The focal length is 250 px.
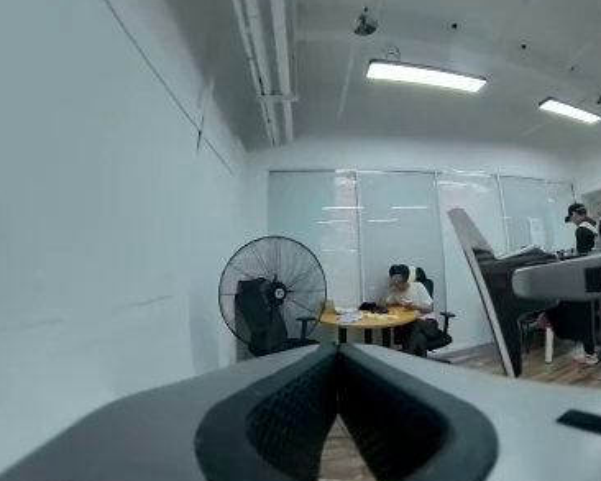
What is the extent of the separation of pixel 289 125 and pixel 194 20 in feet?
4.89

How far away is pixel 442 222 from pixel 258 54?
2.84 metres

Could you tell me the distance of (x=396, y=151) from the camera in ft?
9.96

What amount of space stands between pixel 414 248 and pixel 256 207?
202.7cm

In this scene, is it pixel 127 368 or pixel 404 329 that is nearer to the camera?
pixel 127 368

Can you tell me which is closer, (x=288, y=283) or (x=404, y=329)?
(x=288, y=283)

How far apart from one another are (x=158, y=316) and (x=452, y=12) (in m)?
3.76

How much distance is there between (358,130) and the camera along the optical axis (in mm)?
3069

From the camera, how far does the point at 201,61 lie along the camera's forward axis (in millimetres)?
1561

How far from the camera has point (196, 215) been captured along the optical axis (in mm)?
1667

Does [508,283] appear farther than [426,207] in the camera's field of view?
No

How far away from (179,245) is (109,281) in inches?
24.15

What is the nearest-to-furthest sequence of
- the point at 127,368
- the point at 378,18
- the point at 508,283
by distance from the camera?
the point at 508,283 → the point at 127,368 → the point at 378,18

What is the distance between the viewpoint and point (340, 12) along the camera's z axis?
2007 mm

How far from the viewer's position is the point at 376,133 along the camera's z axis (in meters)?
3.06

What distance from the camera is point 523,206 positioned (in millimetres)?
2923

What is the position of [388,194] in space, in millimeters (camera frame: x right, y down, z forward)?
(1117, -584, 2985)

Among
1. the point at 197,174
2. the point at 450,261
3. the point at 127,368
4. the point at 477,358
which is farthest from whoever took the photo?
the point at 450,261

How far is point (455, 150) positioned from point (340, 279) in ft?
8.27

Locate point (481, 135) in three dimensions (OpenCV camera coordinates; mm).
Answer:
(2813, -1631, 3036)

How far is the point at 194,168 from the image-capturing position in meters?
1.62

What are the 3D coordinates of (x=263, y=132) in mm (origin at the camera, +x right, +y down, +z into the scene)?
(-513, -1422, 3097)

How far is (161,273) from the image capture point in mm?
1225
